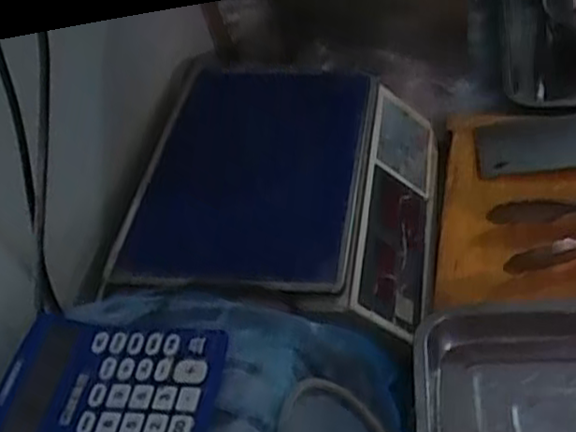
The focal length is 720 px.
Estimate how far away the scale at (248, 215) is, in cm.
77.8
